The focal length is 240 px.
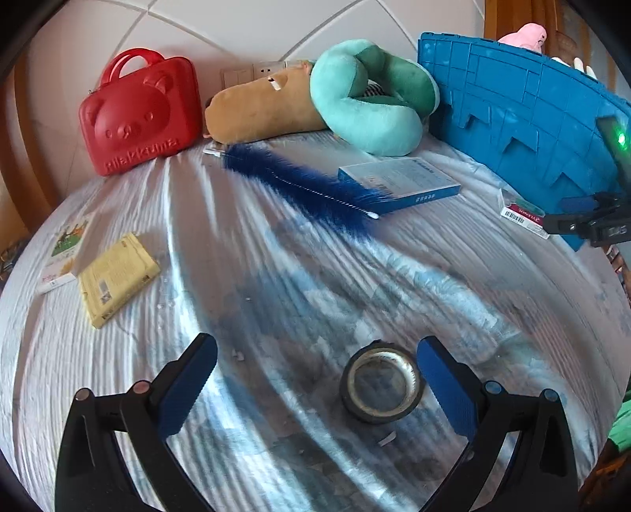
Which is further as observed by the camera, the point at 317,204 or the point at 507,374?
the point at 317,204

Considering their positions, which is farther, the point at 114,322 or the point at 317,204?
the point at 317,204

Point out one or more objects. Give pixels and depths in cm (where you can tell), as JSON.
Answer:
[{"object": "red bear case", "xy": [138, 114], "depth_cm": 32.5}, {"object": "tan plush", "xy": [260, 108], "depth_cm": 38.7}, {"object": "dark tape roll", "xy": [381, 388], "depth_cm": 15.1}, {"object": "small booklet", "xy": [65, 244]}, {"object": "blue plastic crate", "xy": [525, 118]}, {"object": "teal neck pillow", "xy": [371, 106], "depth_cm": 33.3}]

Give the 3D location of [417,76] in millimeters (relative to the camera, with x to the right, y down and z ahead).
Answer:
(206, -384, 343)

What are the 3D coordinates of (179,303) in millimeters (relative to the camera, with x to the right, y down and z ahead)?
(-124, 33, 197)

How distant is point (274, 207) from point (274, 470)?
26.9cm

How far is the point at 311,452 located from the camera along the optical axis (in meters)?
0.12

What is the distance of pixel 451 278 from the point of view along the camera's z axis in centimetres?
20.5

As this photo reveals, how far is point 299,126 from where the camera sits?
1.458ft

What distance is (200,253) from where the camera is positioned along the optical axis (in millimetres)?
236

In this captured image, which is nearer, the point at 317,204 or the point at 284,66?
the point at 317,204

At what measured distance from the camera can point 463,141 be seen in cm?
43.3

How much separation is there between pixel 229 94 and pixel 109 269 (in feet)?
1.29

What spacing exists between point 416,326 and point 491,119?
0.43 m

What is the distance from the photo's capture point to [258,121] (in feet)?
1.32

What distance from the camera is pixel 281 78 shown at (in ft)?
1.21

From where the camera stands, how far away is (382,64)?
1.133ft

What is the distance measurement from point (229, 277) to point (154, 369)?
109 millimetres
